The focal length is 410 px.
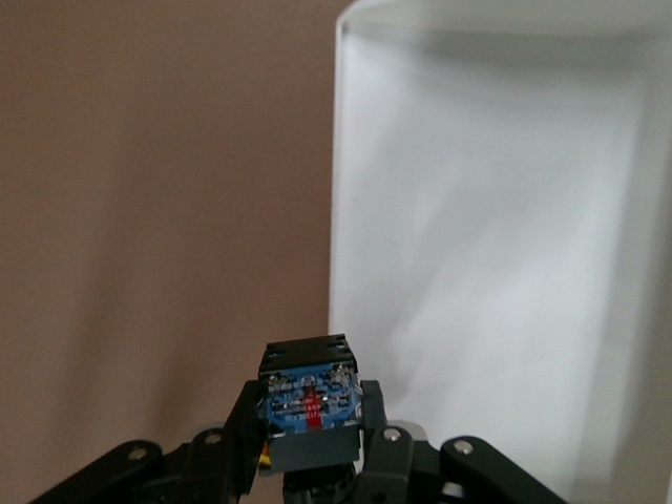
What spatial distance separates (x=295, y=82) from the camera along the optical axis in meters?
0.322

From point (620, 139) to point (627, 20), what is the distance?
51 millimetres

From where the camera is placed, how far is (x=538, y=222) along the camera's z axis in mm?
202

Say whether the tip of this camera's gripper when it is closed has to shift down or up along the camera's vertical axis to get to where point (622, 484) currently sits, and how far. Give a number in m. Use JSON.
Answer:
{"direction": "down", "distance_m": 0.074}

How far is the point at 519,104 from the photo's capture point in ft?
0.619

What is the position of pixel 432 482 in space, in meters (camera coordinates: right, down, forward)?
(0.024, 0.059, 0.104)

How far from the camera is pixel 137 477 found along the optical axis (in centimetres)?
10.1

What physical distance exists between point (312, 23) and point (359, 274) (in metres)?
0.221

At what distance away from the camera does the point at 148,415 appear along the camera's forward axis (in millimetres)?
379

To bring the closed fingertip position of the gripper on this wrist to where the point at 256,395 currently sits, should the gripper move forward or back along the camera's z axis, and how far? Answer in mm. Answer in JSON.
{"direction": "back", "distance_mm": 18}

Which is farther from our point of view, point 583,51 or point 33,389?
point 33,389

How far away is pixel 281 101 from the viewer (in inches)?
12.78

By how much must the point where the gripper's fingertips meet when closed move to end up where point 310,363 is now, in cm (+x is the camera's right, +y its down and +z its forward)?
(0.1, -2.3, -2.7)

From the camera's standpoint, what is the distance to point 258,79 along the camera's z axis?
0.321 metres

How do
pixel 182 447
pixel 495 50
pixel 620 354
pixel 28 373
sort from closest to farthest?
1. pixel 182 447
2. pixel 495 50
3. pixel 620 354
4. pixel 28 373

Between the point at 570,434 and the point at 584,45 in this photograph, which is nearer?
the point at 584,45

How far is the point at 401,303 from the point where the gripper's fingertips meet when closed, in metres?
0.071

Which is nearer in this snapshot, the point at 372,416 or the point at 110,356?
the point at 372,416

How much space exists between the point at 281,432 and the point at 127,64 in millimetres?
314

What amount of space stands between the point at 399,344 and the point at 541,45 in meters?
0.158

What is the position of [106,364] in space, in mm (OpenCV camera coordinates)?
(-212, 102, 368)

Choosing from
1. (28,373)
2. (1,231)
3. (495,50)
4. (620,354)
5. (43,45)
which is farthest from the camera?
(28,373)

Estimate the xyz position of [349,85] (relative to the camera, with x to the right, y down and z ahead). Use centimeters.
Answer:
(0.5, -7.6, 18.3)

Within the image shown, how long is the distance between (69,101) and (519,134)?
33.2 cm

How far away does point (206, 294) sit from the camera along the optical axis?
0.356 meters

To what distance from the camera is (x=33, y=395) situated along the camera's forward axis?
37.2 cm

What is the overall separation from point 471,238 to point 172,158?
9.84 inches
